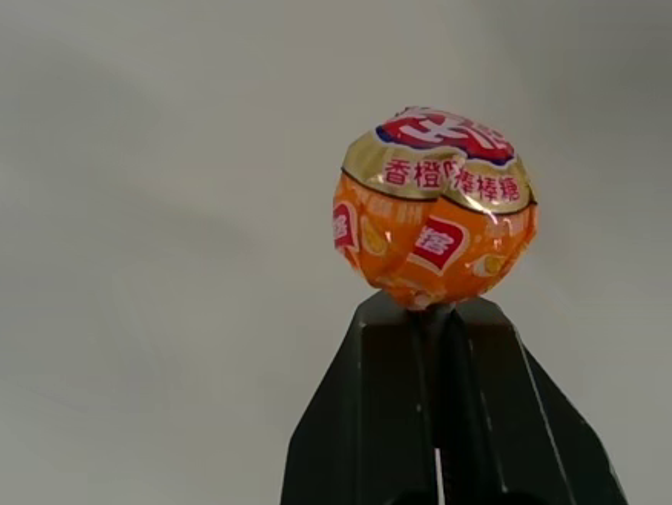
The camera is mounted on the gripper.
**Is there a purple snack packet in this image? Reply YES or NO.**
NO

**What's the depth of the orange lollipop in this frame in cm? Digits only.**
8

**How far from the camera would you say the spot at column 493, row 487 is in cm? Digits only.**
6

